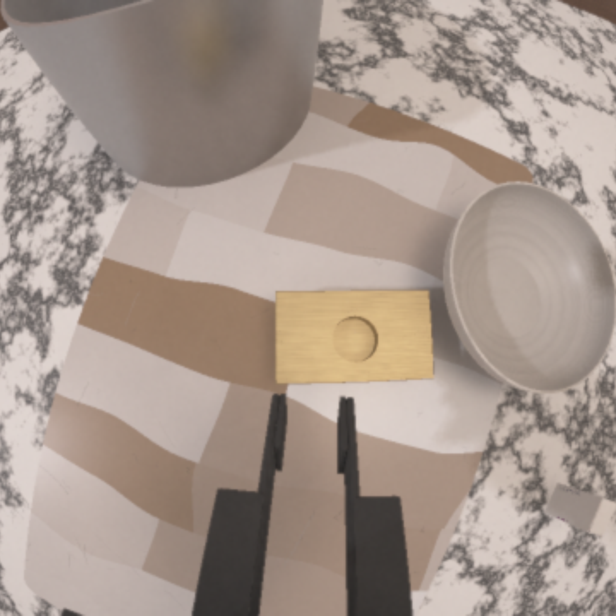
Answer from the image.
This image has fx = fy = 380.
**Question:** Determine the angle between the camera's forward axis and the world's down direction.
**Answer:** 11°.

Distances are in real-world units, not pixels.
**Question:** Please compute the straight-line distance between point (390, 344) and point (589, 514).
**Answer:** 7 inches.

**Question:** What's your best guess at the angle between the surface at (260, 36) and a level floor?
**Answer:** 90°.

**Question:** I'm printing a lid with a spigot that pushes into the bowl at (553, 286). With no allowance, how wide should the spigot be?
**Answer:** 5 inches.

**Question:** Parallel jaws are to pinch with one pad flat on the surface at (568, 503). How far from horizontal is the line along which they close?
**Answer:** 0°.

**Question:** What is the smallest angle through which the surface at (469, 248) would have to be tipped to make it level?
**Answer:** 36°.

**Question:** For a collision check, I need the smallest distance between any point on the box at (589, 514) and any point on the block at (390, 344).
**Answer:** 5 inches.

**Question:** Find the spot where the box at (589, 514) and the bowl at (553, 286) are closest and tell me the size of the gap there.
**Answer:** 3 inches.

